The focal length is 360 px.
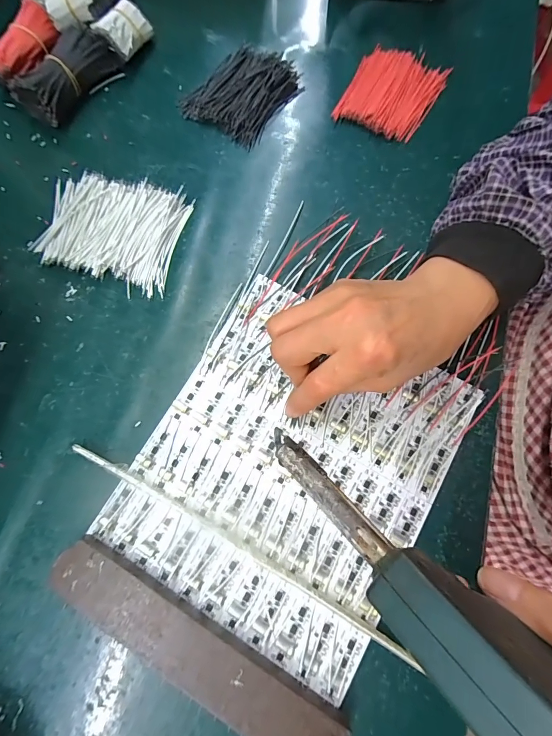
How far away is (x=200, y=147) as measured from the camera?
13.38 inches

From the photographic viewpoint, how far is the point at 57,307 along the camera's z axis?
298 millimetres

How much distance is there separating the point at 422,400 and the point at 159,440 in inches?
7.73

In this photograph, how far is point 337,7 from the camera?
38.6 cm

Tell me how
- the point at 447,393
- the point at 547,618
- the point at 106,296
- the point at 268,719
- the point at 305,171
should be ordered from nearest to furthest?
the point at 547,618 < the point at 268,719 < the point at 447,393 < the point at 106,296 < the point at 305,171

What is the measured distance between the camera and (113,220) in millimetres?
310

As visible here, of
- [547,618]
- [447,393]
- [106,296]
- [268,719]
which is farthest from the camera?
[106,296]

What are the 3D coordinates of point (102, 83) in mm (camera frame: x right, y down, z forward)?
(-171, -280, 358)

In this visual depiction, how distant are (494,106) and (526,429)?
30.1 cm

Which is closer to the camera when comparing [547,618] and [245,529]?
[547,618]

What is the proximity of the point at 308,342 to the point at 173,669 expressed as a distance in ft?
0.685

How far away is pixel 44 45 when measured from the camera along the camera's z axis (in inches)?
13.90

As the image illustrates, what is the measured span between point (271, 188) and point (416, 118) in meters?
0.153

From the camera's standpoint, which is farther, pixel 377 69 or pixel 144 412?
pixel 377 69

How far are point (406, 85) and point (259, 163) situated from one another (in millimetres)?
155

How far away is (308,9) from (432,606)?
1.716 ft

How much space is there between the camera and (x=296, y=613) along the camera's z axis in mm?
237

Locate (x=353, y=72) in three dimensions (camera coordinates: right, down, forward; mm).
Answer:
(77, -293, 360)

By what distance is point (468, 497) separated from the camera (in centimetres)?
25.7

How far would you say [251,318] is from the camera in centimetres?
28.9

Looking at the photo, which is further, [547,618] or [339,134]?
[339,134]

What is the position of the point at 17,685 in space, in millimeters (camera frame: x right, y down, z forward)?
(-162, 199, 228)

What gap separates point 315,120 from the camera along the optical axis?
344 millimetres
